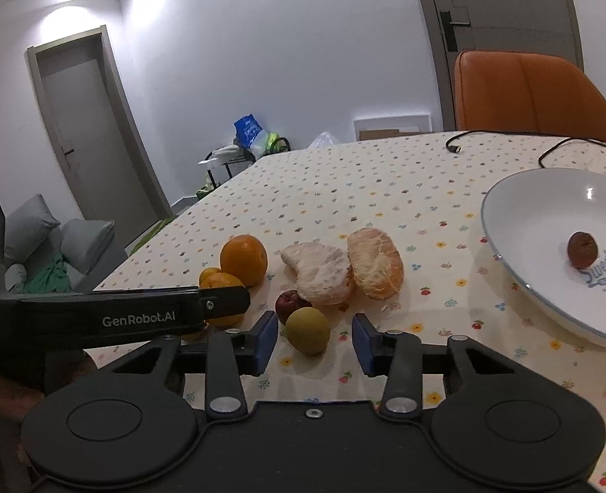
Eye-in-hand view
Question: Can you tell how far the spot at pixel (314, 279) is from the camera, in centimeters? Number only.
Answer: 20.0

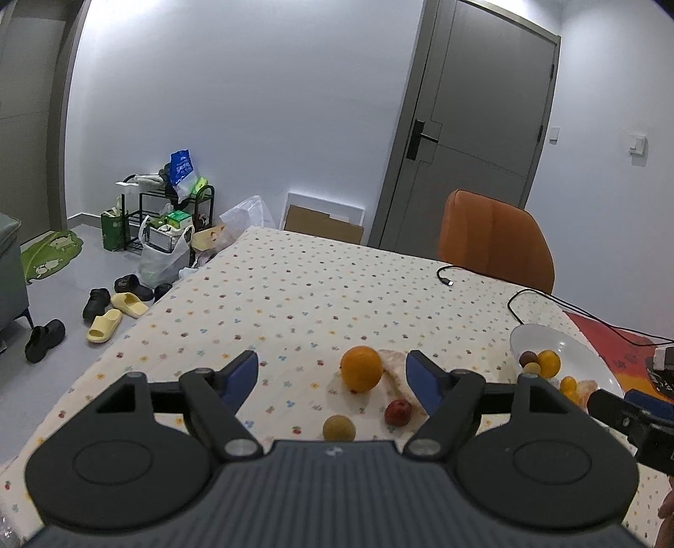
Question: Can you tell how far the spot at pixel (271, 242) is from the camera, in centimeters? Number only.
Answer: 57.1

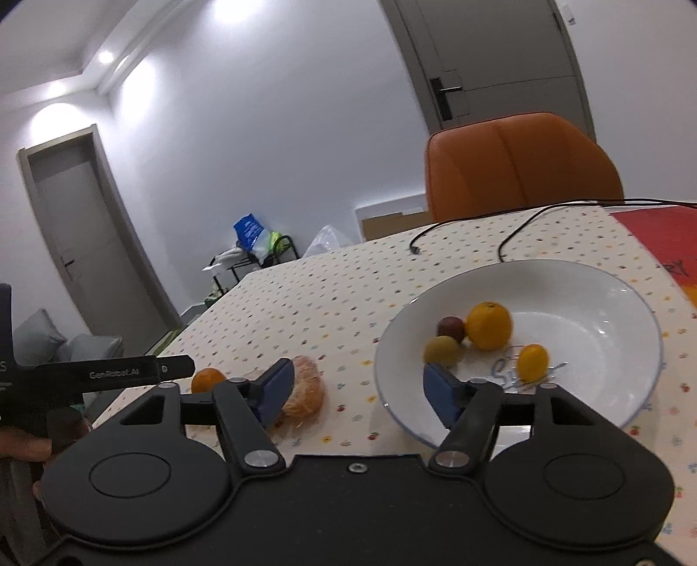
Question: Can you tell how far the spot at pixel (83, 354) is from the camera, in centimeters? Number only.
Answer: 131.9

